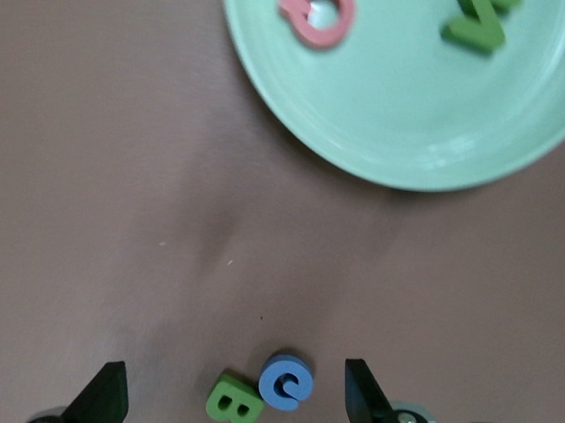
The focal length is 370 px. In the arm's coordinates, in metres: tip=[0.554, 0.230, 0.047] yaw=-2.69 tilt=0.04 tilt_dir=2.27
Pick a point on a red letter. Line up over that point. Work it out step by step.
Red letter: at (317, 20)
Spot straight below the gripper: (239, 319)
Error right in the image ≈ 0.044 m
Error up in the image ≈ 0.162 m
Image right, in the arm's axes = (cos(yaw), sin(yaw)) = (cos(-2.69), sin(-2.69)) = (-0.900, -0.436)
Image up, in the arm's axes = (-sin(yaw), cos(yaw)) = (0.436, -0.900)
Move = error right * image right + error up * image up = 0.044 * (-0.900, -0.436) + 0.162 * (0.436, -0.900) = (0.031, -0.165) m
Target = tip + move = (0.554, 0.230) + (0.031, -0.165) = (0.585, 0.065) m
Distance to move = sqrt(0.031^2 + (-0.165)^2) = 0.168 m
Lined up to begin with (within 0.02 m)? 0.168 >= 0.02, so no
